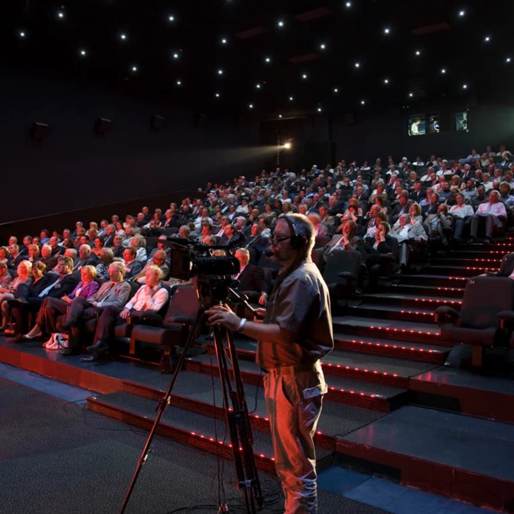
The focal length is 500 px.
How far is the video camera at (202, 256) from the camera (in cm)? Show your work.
Edge pixels: (169, 256), (240, 268)
Real span ~ 27.1 cm
Span in the image = sqrt((240 - 169)**2 + (268 - 256)**2) = 72 px
Depth = focal length * real span / span in the image = 500 * 27.1 / 72 = 188.2 cm
